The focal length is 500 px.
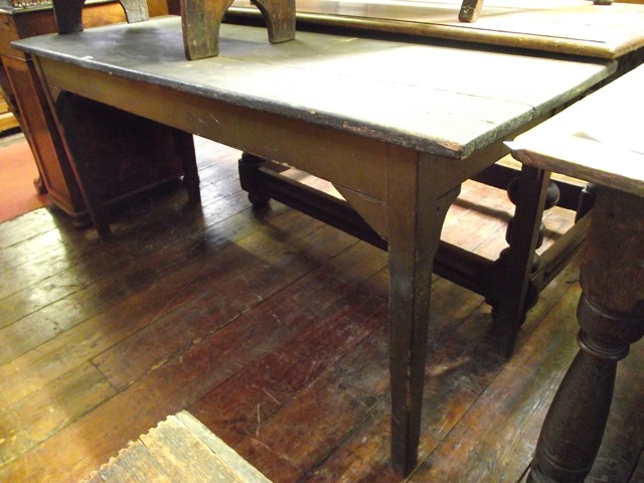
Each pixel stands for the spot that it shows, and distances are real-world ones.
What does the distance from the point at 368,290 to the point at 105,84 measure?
100cm

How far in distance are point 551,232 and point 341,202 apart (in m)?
0.86

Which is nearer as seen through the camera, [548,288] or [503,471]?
[503,471]

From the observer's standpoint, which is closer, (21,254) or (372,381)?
(372,381)

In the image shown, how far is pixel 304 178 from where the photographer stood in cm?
249

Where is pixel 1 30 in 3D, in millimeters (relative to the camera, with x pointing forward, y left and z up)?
(1867, 1200, 789)

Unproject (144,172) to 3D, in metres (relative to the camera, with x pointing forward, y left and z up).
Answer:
(2.28, 0.81, 0.32)

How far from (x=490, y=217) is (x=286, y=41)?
117 centimetres

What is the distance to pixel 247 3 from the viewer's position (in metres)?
1.82

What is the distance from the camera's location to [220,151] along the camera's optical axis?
2906mm

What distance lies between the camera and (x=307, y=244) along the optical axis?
1951mm

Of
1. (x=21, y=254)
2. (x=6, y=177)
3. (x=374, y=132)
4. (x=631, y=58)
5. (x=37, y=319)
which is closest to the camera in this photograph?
(x=374, y=132)

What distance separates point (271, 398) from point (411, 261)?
0.67 metres

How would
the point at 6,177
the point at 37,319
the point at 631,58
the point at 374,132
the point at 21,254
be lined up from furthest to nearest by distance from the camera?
the point at 6,177 → the point at 21,254 → the point at 37,319 → the point at 631,58 → the point at 374,132

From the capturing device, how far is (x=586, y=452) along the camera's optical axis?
824 mm

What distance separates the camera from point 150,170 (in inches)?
90.7

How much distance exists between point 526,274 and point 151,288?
3.99 ft

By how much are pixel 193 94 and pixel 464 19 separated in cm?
69

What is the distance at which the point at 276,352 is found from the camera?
143cm

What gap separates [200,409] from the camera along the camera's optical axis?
1.27m

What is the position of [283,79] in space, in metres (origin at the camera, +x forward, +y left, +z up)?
(0.95, 0.07, 0.31)

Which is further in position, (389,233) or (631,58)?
(631,58)

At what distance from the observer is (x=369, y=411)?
1.24m
